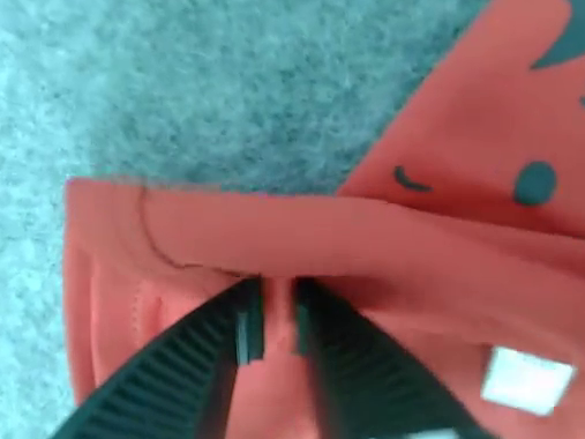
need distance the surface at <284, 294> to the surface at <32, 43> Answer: About 8.6cm.
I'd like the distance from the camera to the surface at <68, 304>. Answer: About 13.7cm.
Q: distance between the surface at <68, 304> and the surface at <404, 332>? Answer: About 8.7cm.
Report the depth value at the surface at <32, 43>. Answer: About 12.4cm.
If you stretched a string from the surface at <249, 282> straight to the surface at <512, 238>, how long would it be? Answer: About 6.1cm.
